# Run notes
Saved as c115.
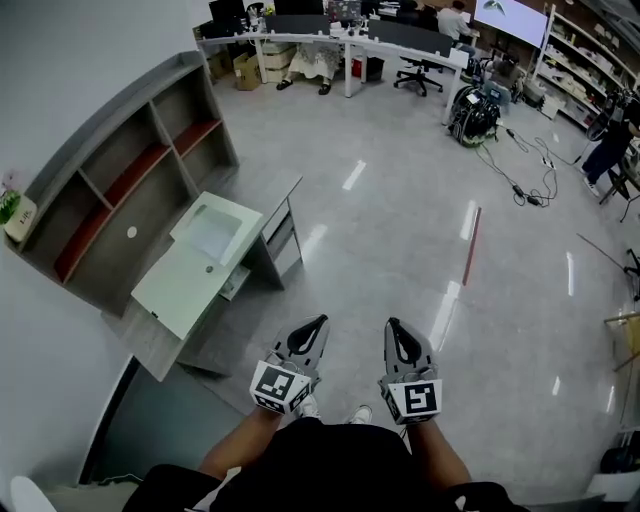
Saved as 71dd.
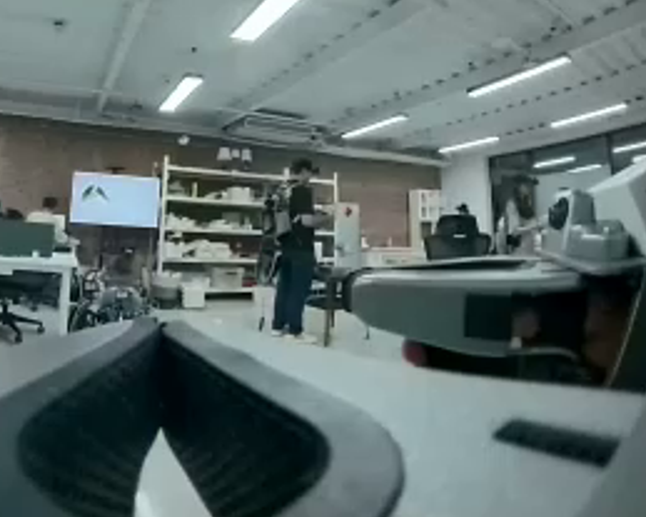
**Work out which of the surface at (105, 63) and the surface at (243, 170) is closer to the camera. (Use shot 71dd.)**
The nearer to the camera, of the surface at (105, 63) and the surface at (243, 170), is the surface at (105, 63).

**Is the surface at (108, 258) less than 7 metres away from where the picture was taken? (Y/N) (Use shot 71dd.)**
Y.

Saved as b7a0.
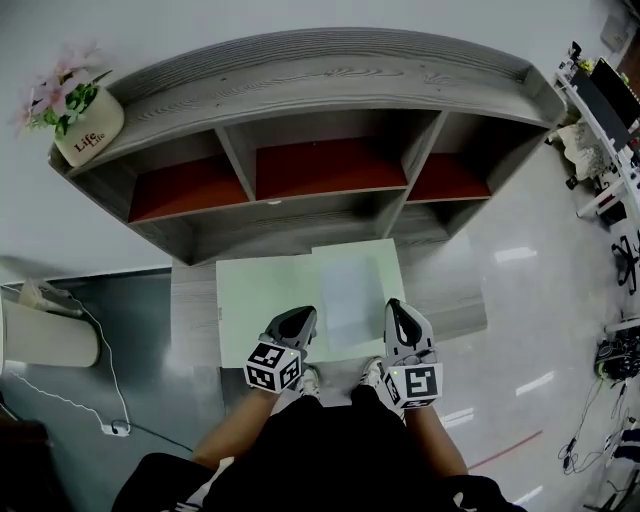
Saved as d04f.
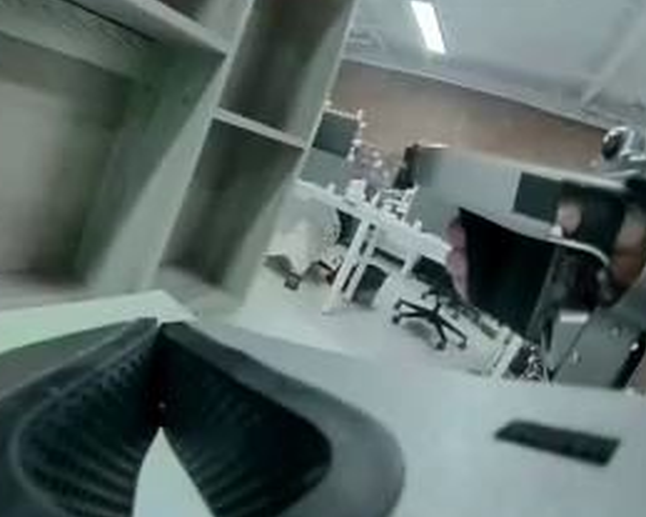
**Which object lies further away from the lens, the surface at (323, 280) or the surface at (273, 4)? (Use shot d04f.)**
Looking at the surface at (323, 280) and the surface at (273, 4), the one further back is the surface at (323, 280).

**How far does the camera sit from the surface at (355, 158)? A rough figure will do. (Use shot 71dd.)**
The distance between the lens and the surface at (355, 158) is 6.1 metres.

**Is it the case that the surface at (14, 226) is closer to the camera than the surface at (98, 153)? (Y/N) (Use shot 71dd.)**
Y.

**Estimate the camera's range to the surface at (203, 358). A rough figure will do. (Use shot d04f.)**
In camera coordinates, the surface at (203, 358) has a depth of 0.1 metres.

